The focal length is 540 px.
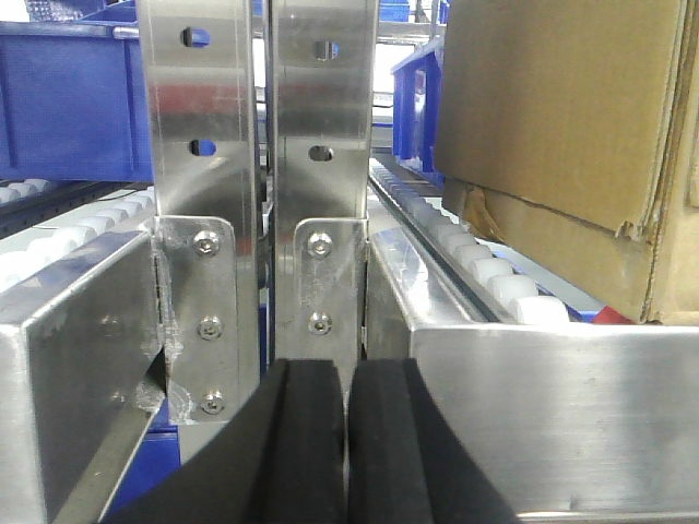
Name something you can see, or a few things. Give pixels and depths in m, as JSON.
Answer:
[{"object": "steel uprights", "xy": [295, 165], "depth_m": 0.272}, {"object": "carton", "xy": [557, 142], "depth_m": 0.322}]

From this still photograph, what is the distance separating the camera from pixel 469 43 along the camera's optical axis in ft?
1.486

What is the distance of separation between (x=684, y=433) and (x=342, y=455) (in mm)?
149

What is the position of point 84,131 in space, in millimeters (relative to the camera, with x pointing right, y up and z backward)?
(-292, 123, -629)

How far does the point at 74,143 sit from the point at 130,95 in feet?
0.288

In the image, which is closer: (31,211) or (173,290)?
(173,290)

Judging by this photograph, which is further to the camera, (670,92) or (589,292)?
(589,292)

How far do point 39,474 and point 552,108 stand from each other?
1.027ft

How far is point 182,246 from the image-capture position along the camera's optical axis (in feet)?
0.897

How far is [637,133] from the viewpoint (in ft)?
0.806

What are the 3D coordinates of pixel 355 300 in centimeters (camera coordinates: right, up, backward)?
(1.0, -3.4, -29.3)

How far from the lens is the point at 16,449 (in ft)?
0.520

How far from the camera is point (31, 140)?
62.6 centimetres

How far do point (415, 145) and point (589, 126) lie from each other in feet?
2.105

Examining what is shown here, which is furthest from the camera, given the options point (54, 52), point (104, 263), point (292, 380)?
point (54, 52)

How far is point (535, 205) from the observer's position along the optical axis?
0.356 meters

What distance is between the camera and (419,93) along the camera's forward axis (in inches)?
32.66

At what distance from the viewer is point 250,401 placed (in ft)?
0.300
